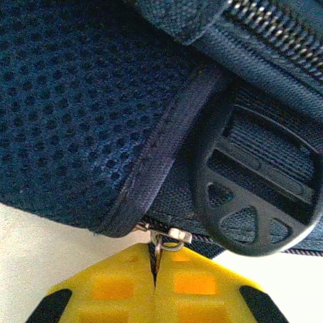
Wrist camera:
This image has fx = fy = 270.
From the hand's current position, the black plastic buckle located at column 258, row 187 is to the right.
